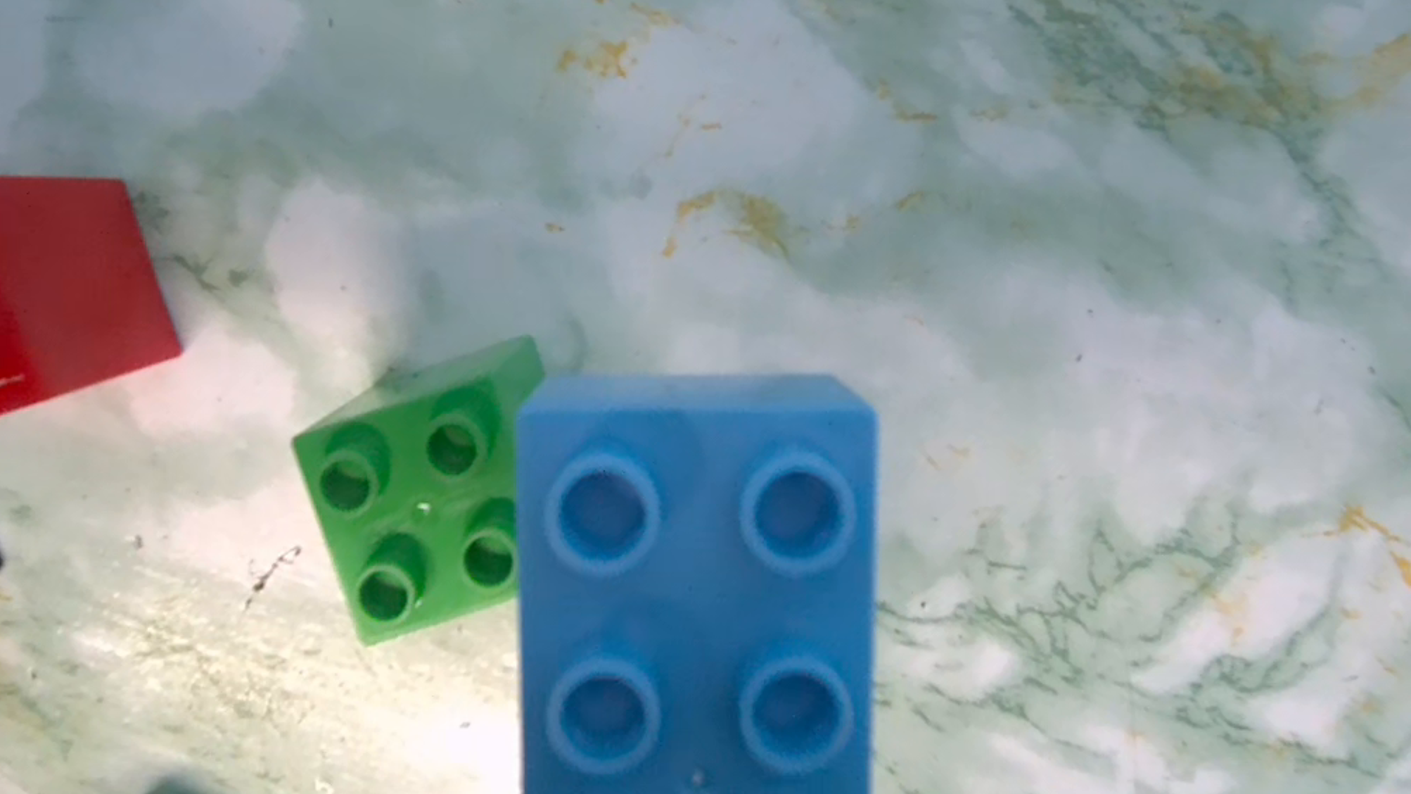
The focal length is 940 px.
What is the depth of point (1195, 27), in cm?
16.8
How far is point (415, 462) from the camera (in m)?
0.137
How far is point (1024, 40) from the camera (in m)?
0.168
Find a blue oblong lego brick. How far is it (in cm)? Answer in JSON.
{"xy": [692, 483], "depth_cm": 7.6}
